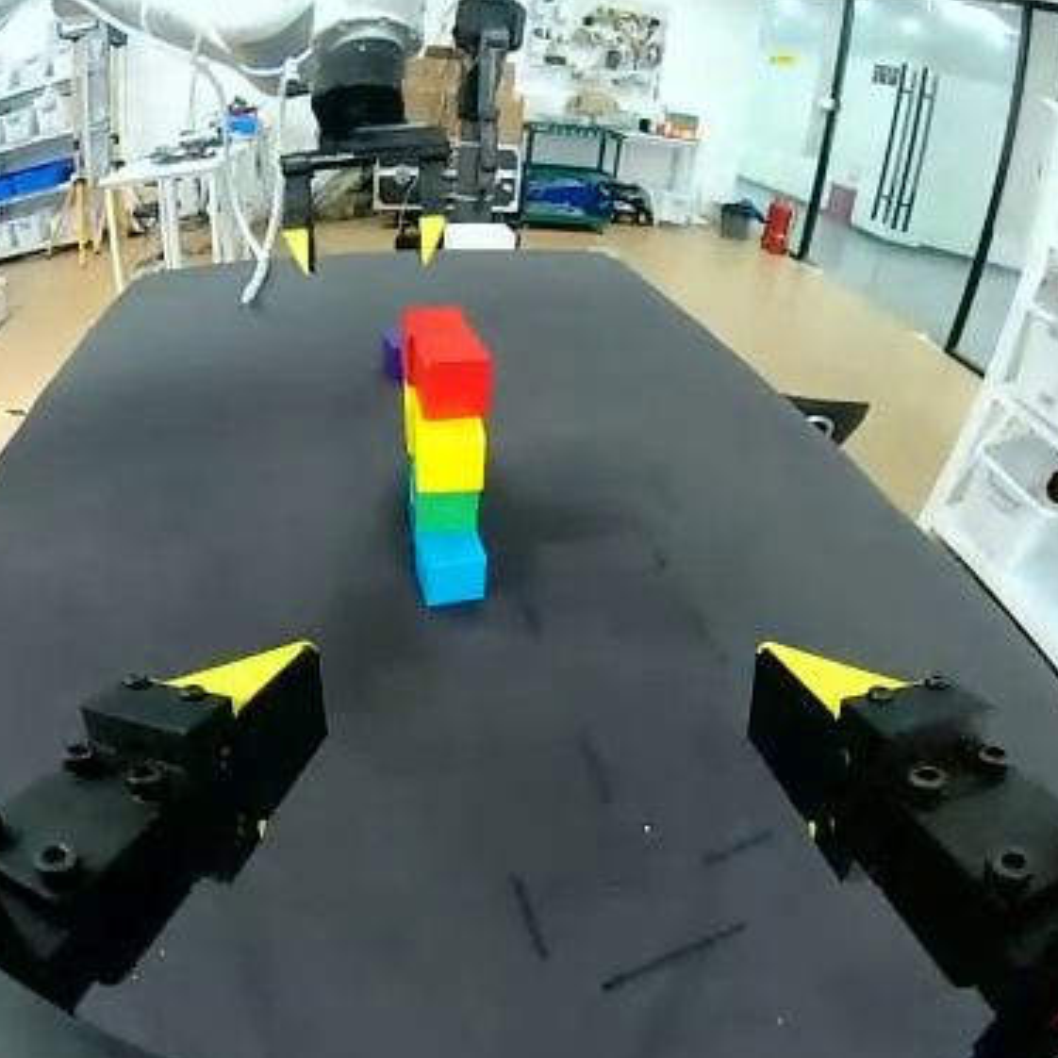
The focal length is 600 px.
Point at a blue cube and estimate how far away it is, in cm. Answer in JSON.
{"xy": [448, 555], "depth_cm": 27.7}
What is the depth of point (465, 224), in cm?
269.0
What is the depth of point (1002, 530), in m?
1.178
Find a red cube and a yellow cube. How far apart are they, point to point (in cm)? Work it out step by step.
Red cube: pixel (448, 371), depth: about 25.3 cm
Yellow cube: pixel (448, 448), depth: about 25.7 cm
Gap across the image: about 3.3 cm
Depth gap = 25.7 - 25.3 = 0.4 cm
Distance = sqrt(gap across the image^2 + depth gap^2) = sqrt(3.3^2 + 0.4^2) = 3.3 cm
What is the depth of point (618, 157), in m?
4.436
